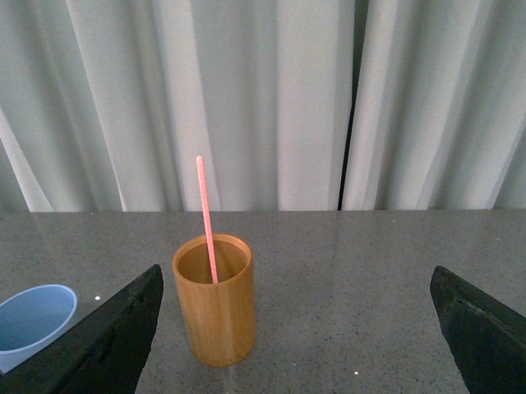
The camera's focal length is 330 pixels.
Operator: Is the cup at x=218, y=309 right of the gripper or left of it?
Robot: left
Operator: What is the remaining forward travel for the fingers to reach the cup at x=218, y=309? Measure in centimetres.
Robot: about 14.4 cm
